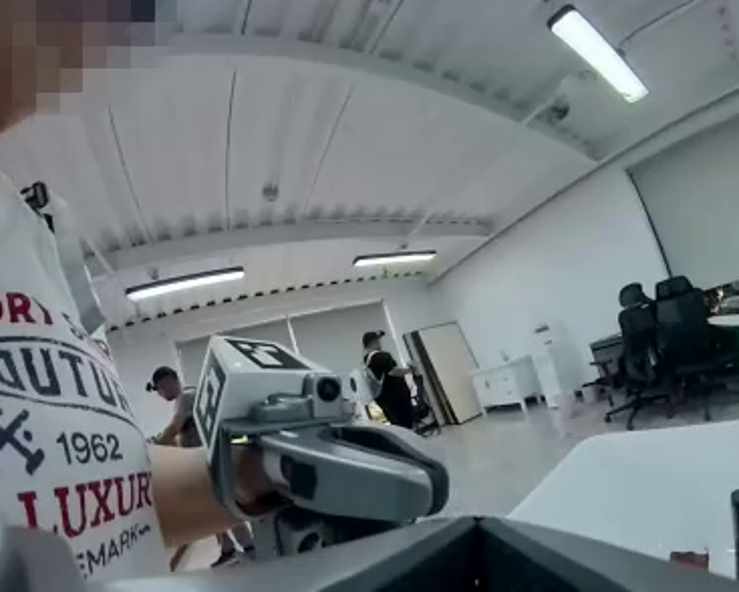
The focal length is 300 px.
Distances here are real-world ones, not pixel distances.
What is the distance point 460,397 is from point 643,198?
4.09m

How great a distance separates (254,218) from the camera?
123.30 inches

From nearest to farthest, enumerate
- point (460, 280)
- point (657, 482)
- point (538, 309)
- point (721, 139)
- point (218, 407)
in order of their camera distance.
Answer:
1. point (218, 407)
2. point (657, 482)
3. point (721, 139)
4. point (538, 309)
5. point (460, 280)

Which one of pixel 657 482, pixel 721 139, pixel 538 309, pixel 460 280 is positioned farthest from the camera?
pixel 460 280

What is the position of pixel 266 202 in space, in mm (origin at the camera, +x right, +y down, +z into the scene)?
(-961, -865, 2965)

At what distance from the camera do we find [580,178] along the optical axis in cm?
317.3

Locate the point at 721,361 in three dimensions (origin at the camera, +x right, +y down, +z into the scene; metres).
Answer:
(2.461, 0.321, 1.163)

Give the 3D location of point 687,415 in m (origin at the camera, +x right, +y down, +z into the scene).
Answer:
(2.423, 0.834, 1.347)

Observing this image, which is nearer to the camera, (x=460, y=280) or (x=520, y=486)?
(x=520, y=486)

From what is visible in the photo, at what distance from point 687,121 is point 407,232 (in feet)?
11.47

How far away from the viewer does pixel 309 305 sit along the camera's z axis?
5.27 m

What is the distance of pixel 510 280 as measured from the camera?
428.3 centimetres

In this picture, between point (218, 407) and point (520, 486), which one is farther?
point (520, 486)

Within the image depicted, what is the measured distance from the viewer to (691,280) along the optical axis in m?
2.08

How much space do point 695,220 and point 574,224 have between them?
147.9cm

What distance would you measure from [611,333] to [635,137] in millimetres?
2321

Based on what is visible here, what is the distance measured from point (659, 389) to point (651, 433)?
2.02m

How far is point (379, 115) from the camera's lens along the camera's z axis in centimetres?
227.7

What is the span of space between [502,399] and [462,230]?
267.9 cm

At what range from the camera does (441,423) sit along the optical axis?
16.009 feet

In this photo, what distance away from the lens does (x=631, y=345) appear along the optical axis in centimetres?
177.4

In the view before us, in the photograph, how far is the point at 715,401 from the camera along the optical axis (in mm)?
1254
